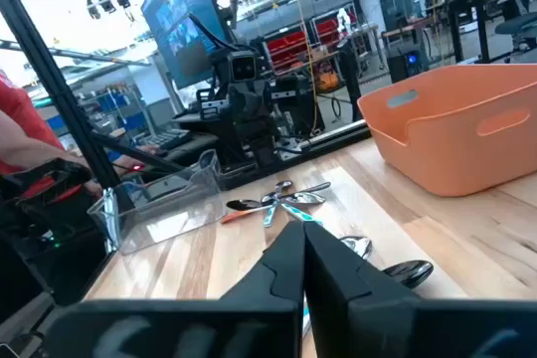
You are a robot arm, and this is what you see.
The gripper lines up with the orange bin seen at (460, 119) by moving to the right.
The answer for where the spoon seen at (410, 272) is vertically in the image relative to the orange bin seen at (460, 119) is down.
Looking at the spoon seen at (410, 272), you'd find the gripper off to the left in this shot.
